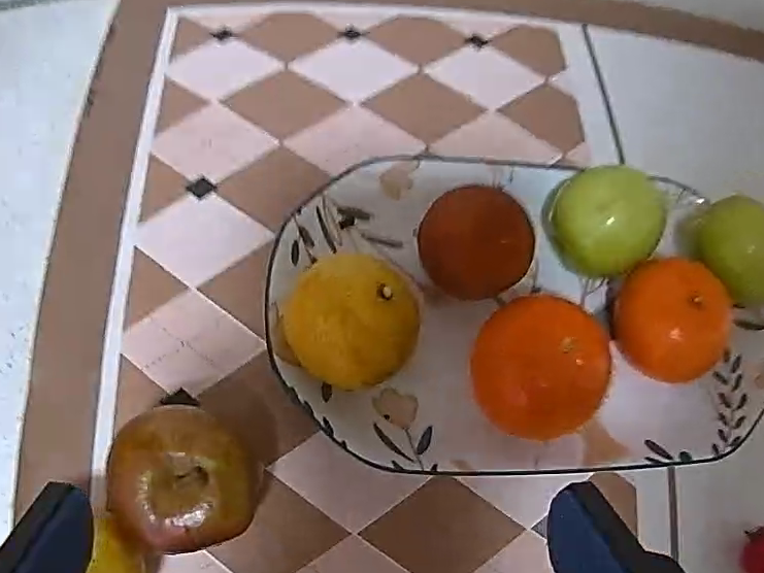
The arm sets a ruler down so it separates the yellow citrus from the dark red-brown fruit at [476, 240]. Which side of the ruler is the yellow citrus on in the image, left or right? left
Measuring how far the bruised brown apple is from the yellow citrus, with the tape's end hooked on the bruised brown apple, which way does the tape run across the photo: left or right? right
If the image were mirrored left-to-right, which side would the dark red-brown fruit at [476, 240] be on relative to the bruised brown apple, right or left? left
Zoomed in at the bottom of this image and scrolling up, which of the dark red-brown fruit at [476, 240] or the bruised brown apple comes into view first? the bruised brown apple
Would the oval plate at [653, 436] get closer to the centre if the camera's view shifted left? no
